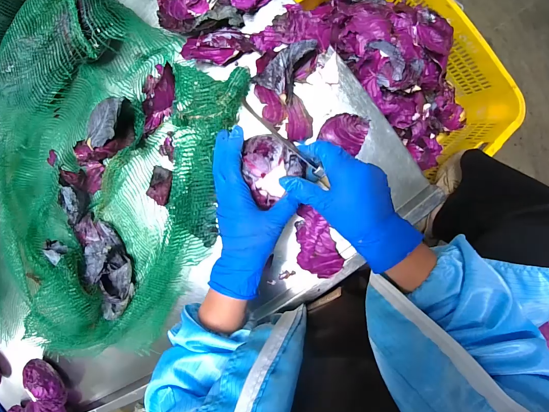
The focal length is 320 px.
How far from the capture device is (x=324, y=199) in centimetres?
33.1

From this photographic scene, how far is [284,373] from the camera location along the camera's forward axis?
0.811ft

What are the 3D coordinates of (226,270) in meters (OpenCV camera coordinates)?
(-0.056, 0.074, 0.358)

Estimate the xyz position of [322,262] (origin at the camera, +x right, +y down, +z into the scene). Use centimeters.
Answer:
(6.7, 8.1, 44.4)

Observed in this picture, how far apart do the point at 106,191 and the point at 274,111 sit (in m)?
0.28

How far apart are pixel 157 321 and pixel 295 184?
13.53 inches

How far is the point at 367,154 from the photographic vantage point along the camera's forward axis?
43.5 cm

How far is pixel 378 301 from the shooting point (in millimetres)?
306

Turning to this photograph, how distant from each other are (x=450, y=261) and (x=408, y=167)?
18.9 centimetres

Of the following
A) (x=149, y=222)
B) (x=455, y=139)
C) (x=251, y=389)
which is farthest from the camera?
(x=455, y=139)

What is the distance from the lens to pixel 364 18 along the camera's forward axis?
0.58 meters

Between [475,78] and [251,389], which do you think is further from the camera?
[475,78]

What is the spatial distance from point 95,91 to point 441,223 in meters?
0.68

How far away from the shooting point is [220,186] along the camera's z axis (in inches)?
14.37

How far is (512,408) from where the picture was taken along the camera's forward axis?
5.50 inches

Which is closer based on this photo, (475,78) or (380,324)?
(380,324)

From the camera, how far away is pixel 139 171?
1.514ft

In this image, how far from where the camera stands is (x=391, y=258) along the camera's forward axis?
307mm

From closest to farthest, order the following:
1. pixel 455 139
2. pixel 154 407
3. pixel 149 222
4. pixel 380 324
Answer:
pixel 380 324 → pixel 154 407 → pixel 149 222 → pixel 455 139

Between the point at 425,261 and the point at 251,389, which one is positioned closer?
the point at 251,389

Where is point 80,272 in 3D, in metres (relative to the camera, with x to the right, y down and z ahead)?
(-0.328, 0.117, 0.447)

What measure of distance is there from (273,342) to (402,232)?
175 millimetres

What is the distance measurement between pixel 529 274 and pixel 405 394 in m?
0.19
